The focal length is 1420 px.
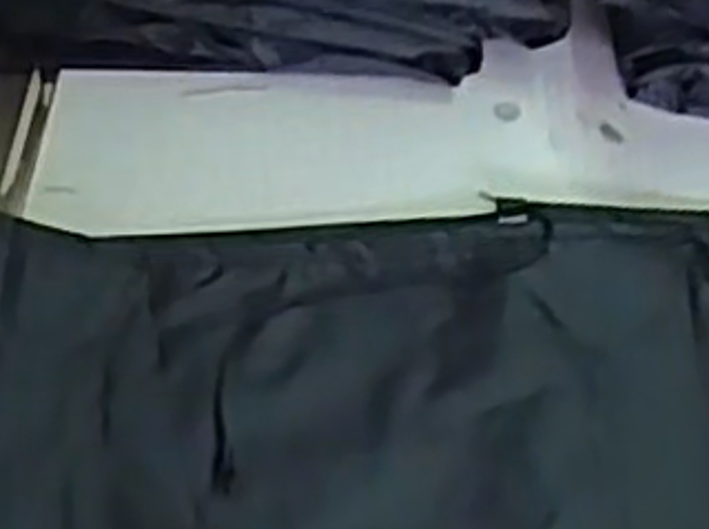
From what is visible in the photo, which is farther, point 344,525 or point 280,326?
point 280,326

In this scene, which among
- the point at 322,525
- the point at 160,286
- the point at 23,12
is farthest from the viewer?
the point at 23,12

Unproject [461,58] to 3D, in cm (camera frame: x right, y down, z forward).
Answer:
(5.8, -11.1, 76.4)

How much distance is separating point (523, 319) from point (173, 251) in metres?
0.163

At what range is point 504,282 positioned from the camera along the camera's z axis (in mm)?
675

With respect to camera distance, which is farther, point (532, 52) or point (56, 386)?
point (532, 52)

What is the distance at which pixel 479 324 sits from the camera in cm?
66.2

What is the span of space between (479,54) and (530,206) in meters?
0.110

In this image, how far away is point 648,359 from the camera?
2.148ft

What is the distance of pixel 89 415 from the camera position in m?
0.611

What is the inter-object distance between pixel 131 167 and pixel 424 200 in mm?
146

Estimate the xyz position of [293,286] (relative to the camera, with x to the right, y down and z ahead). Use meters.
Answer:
(-0.028, 0.010, 0.663)

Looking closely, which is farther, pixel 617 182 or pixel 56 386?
pixel 617 182

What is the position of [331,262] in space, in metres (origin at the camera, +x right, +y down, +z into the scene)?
(-0.011, -0.001, 0.677)

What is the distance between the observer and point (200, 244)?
67.1 centimetres

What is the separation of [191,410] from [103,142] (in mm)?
169

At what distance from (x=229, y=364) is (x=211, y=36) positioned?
0.658ft

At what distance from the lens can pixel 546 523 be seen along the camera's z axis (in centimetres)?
58.9

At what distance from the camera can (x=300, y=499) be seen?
58.3 cm

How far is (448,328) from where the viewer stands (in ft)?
2.171

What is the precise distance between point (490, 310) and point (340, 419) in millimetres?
97

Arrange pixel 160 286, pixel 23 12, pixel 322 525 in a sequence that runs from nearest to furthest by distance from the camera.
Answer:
pixel 322 525 < pixel 160 286 < pixel 23 12

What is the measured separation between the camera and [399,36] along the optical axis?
2.471 ft
